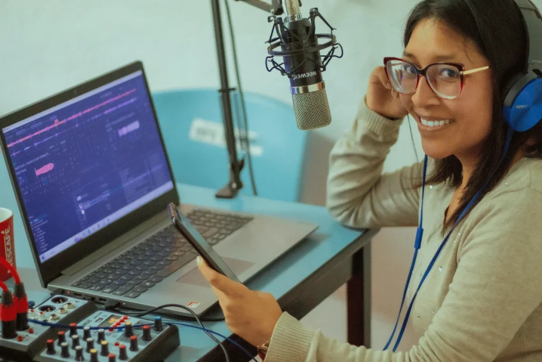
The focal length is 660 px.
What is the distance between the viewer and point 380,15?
163cm

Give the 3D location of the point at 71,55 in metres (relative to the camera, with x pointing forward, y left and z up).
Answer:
(2.28, 0.68, 0.43)

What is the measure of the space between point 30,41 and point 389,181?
1489mm

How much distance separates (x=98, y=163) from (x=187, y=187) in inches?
15.0

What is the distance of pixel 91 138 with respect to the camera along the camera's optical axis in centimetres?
134

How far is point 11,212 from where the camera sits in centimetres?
128

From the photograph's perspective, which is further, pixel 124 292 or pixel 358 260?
pixel 358 260

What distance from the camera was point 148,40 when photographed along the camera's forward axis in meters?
2.08

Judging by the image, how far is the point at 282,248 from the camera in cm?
132

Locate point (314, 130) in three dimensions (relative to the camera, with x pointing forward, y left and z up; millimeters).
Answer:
(1849, -122, 141)

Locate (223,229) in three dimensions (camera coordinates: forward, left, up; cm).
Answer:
(142, 10, -10)

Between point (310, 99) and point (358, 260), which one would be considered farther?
point (358, 260)

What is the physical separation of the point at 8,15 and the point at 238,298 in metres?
1.74

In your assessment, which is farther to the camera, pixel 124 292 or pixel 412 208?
pixel 412 208

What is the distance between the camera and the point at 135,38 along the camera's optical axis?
2.11 metres

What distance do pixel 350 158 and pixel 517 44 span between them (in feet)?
1.70

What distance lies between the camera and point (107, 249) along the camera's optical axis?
136 cm

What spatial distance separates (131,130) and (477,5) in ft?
2.51

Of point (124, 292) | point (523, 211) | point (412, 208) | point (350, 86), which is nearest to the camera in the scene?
point (523, 211)

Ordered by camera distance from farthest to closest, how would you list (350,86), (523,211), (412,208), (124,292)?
(350,86) > (412,208) > (124,292) > (523,211)

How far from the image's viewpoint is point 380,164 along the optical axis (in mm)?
1475

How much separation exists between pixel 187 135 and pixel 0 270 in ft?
2.75

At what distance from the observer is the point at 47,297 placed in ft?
4.01
